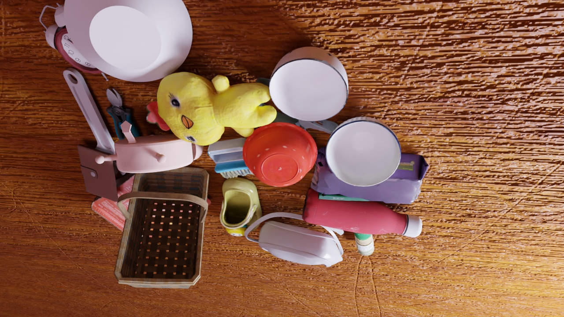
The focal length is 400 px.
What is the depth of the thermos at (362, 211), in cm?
81.9
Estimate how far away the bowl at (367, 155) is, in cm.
66.4
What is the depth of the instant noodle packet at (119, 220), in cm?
92.9
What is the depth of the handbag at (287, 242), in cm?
95.0
